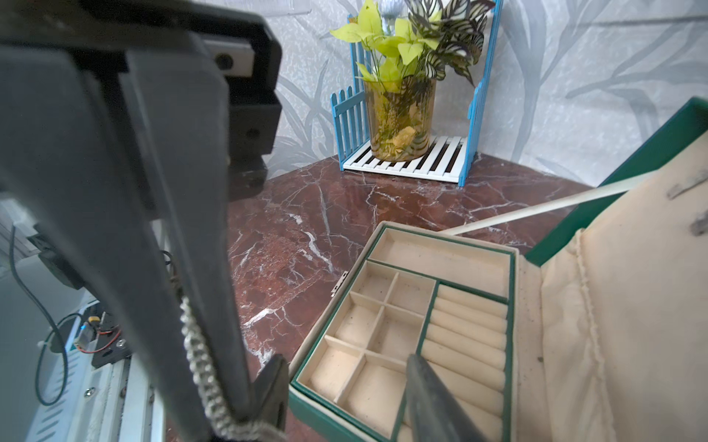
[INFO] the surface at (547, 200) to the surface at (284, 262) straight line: 18 in
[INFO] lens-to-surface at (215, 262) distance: 2 in
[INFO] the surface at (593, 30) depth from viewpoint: 16 in
